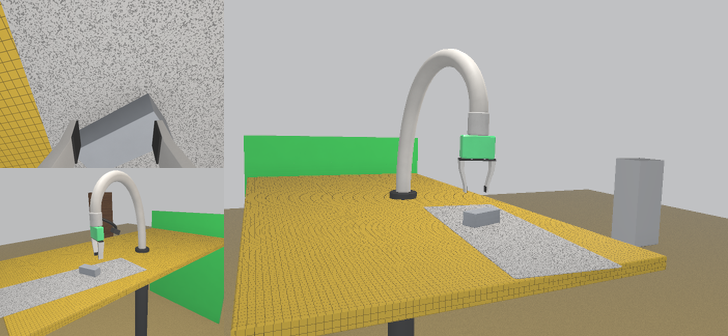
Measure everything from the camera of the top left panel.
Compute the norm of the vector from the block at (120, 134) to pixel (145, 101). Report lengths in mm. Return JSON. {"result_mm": 41}
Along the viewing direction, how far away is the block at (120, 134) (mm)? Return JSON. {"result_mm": 176}
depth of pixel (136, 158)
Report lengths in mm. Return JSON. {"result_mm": 236}
